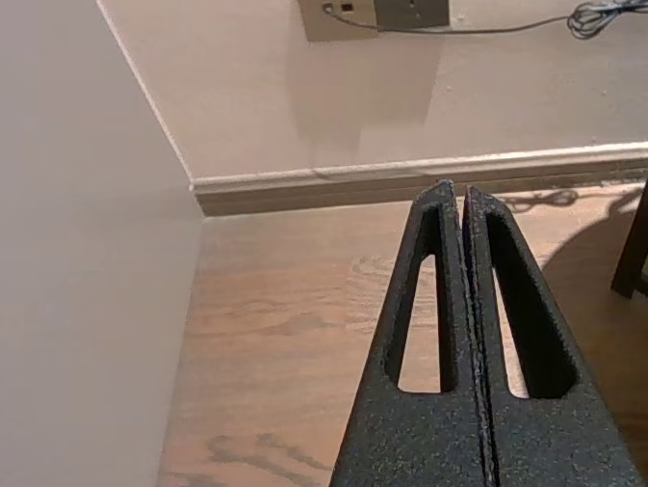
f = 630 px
Prompt: What's the camera depth reading for the point at (321,180) (cm)? Reply in plain English.
Response: In this image, the depth of the point at (321,180) is roughly 92.5cm.

Prompt: The point at (223,444) is how far from the camera (cm)? Reply in plain English.
Response: From where the picture was taken, the point at (223,444) is about 76.2cm away.

Prompt: I need to know which of the point at (259,244) and the point at (274,12) is farther from the camera. Reply in plain English.
Response: Of the point at (259,244) and the point at (274,12), the one sitting further away is the point at (259,244).

Prompt: Next, the distance between the point at (259,244) and the point at (336,171). (Unit: cm) Reply in plain English.
Response: Straight-line distance, the point at (259,244) to the point at (336,171): 15.3cm.

Prompt: what depth is the point at (45,4) at
(Unit: cm) Reply in plain English.
Response: Relative to the camera, the point at (45,4) sits at a depth of 61.9cm.

Prompt: Please tell me whether the point at (336,171) or the point at (56,88) is farther from the camera. Reply in plain English.
Response: Comparing the point at (336,171) with the point at (56,88), the object at greater depth is the point at (336,171).

